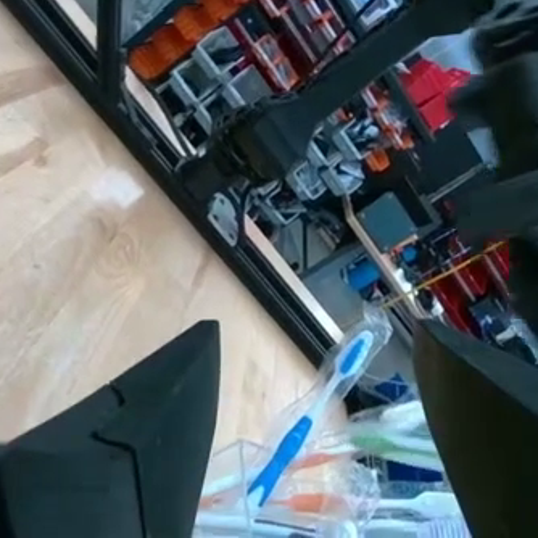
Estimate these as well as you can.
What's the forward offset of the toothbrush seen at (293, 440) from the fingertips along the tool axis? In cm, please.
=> 15.9 centimetres forward.
